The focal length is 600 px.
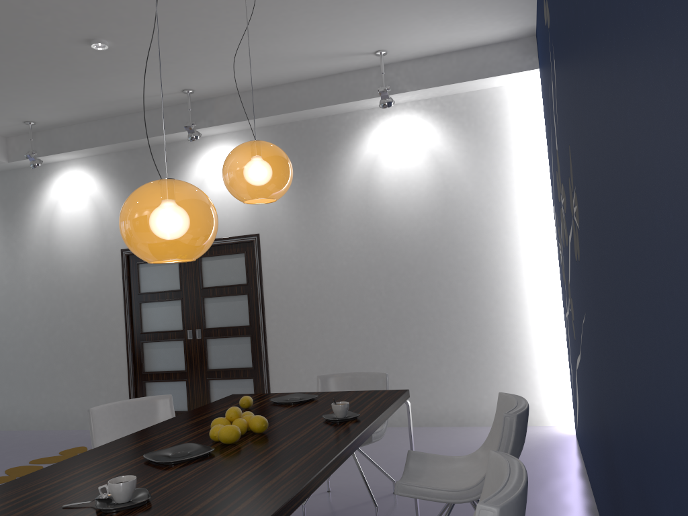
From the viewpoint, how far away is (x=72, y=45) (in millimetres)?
4766

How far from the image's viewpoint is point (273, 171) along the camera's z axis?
9.50ft

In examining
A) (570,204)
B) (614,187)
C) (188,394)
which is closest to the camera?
(614,187)

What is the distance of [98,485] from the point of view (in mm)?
1994

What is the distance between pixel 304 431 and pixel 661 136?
1912 millimetres

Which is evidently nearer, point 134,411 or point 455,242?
point 134,411

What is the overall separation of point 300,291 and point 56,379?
330cm

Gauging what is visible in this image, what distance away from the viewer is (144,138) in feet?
21.3

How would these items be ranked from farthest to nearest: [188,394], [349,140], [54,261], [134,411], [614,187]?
[54,261] > [188,394] > [349,140] > [134,411] > [614,187]

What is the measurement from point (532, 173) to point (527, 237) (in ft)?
1.98

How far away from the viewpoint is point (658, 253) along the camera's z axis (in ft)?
3.89

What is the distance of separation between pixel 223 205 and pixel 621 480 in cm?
512

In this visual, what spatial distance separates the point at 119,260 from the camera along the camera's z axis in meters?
6.90

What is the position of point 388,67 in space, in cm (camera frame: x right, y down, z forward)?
(42, -182, 570)

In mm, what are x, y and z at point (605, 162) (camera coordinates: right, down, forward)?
(788, -287, 1798)

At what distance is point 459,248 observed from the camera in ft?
18.8

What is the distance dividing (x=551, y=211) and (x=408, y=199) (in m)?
1.34

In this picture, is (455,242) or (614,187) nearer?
(614,187)

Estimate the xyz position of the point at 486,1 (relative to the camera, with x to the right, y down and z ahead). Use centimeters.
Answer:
(109, -197, 458)

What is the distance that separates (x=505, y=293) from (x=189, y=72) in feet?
11.8

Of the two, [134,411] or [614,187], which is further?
[134,411]

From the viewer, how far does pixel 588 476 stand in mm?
3991

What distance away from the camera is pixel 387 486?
13.6 ft
